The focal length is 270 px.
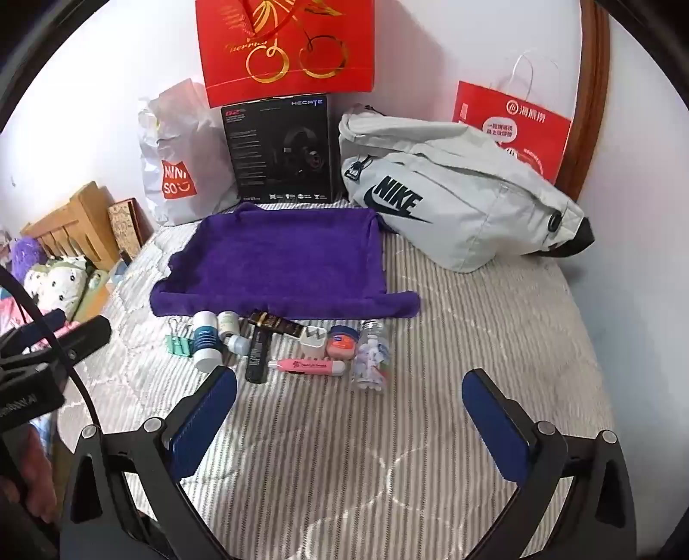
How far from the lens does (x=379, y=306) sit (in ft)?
1.04

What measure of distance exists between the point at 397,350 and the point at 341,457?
14.3 cm

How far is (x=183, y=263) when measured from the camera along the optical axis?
38.0cm

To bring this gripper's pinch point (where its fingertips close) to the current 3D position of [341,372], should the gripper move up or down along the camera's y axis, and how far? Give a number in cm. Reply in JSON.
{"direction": "down", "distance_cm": 5.2}

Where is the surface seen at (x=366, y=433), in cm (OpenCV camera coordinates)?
(1.6, 14.5, 24.7)

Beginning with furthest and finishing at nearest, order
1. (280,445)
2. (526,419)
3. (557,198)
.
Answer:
(557,198)
(280,445)
(526,419)

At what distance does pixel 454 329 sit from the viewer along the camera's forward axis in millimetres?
329

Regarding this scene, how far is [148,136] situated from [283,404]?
0.50 m

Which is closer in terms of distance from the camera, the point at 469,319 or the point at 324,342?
the point at 324,342

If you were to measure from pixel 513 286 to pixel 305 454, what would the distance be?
0.39 metres

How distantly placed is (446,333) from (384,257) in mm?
161

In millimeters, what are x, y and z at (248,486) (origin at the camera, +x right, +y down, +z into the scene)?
(-105, 199, 204)

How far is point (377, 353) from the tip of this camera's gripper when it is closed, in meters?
0.18

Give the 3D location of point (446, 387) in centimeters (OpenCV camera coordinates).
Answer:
(11.1, 10.8, 27.9)

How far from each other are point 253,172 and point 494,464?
625 millimetres

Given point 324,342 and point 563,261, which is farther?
point 563,261

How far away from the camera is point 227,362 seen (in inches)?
11.87

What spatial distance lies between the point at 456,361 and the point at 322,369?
0.532 ft

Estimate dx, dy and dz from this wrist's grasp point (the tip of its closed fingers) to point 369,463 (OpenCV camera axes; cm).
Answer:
(1.8, 13.4, 9.7)

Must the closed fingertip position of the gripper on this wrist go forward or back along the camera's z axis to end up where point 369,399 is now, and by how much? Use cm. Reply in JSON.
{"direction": "forward", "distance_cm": 14.3}

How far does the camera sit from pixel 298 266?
0.40m

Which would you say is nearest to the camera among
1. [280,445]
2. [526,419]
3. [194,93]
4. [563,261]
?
[526,419]

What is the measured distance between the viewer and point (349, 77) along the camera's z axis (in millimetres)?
325

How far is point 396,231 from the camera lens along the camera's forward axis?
445mm

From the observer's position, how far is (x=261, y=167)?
474mm

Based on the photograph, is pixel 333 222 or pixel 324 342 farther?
pixel 333 222

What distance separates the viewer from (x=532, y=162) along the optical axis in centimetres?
38.4
